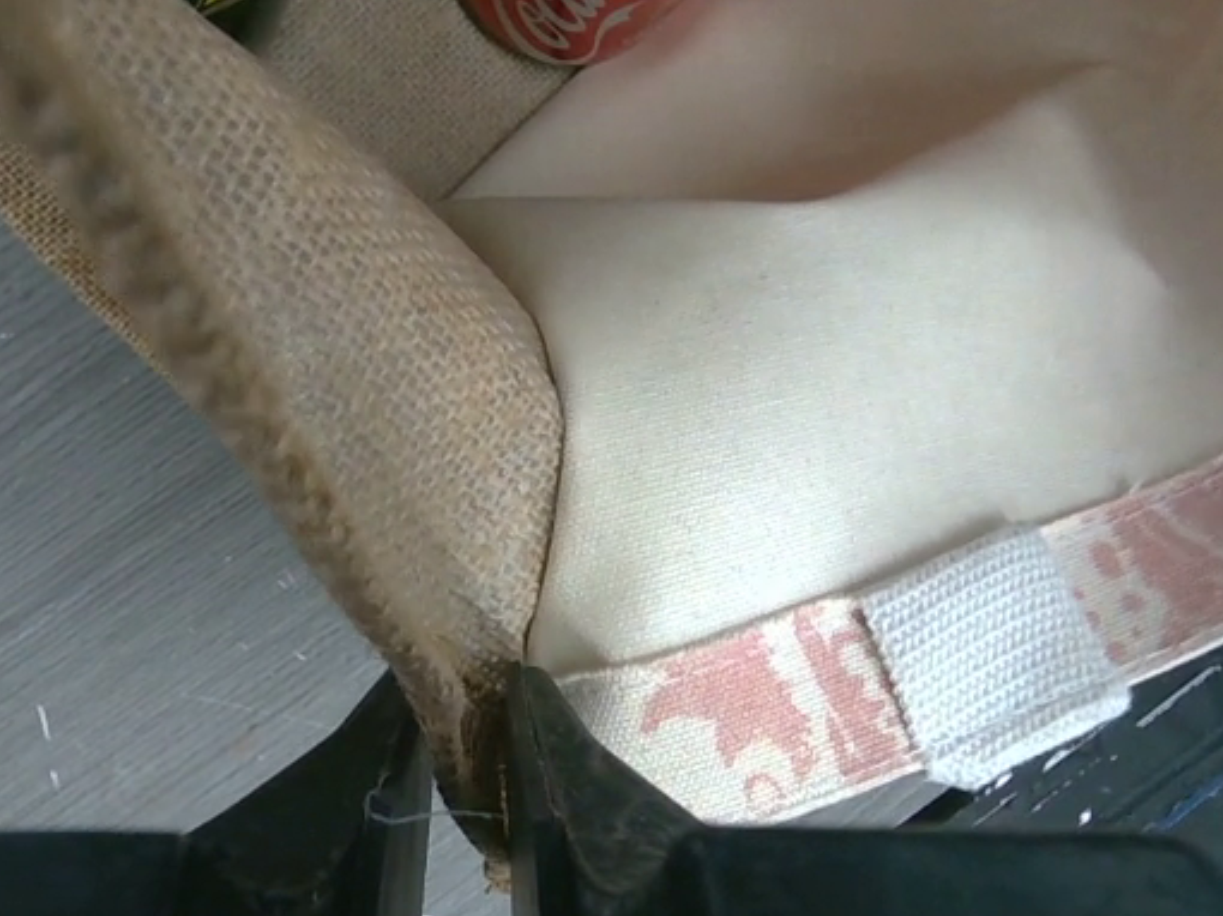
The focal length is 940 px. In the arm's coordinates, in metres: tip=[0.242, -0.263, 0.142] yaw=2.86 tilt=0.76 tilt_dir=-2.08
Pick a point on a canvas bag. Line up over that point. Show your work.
Canvas bag: at (358, 396)
Spot straight below the gripper: (465, 674)
Error right in the image: about -0.017 m
Error up in the image: about 0.043 m
Image right, in the arm's axes = (cos(yaw), sin(yaw)) = (cos(2.86), sin(2.86)) = (-0.961, 0.278)
Image up, in the arm's axes = (-sin(yaw), cos(yaw)) = (-0.278, -0.961)
Move = error right * image right + error up * image up = -0.017 * (-0.961, 0.278) + 0.043 * (-0.278, -0.961) = (0.004, -0.046) m
Goal = tip + move = (0.242, -0.263) + (0.004, -0.046) = (0.246, -0.309) m
Distance to move = sqrt(0.004^2 + (-0.046)^2) = 0.046 m
Lined up before moving (within 0.02 m)? 0.046 >= 0.02, so no
